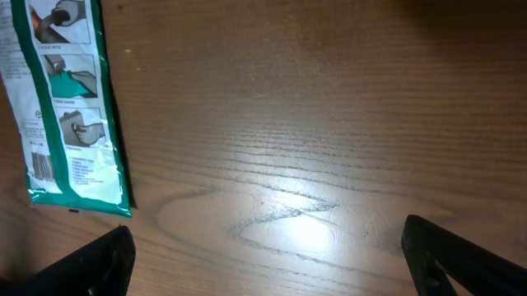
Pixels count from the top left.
<question>Side of the packet with respect to the end effector: left or right?</question>
<answer>Left, no doubt.</answer>
<question>What's the lateral misalignment of the barcode relative to the jaws? Use millimetres.</question>
<answer>Roughly 238 millimetres to the left for the barcode.</answer>
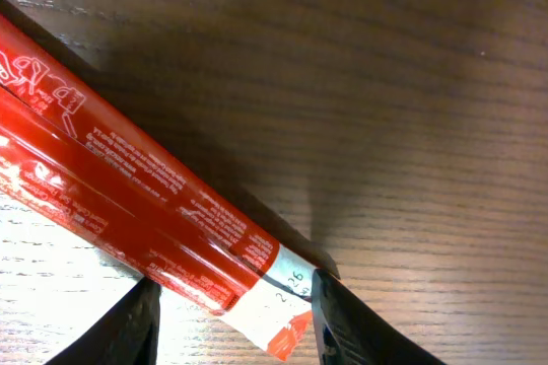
<question>Side of the slim red packet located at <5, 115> with respect to the end effector: left or right?</question>
<answer>Left, no doubt.</answer>
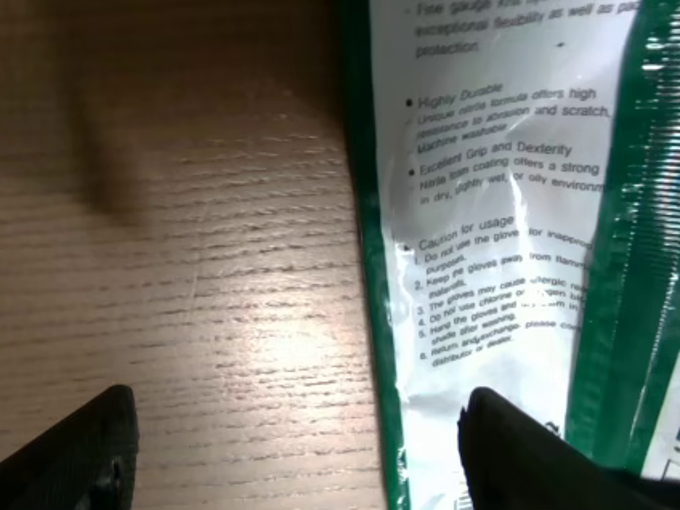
<question>Side of the packet located at <650, 388> with respect to the end effector: left or right?</question>
<answer>Right, no doubt.</answer>
